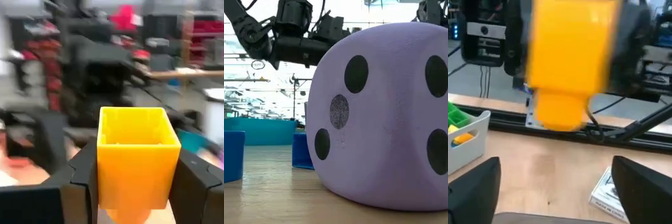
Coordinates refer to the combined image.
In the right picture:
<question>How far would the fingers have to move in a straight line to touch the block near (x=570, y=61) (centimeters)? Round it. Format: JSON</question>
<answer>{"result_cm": 5}</answer>
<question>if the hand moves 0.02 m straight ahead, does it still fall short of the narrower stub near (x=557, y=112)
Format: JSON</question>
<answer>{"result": false}</answer>
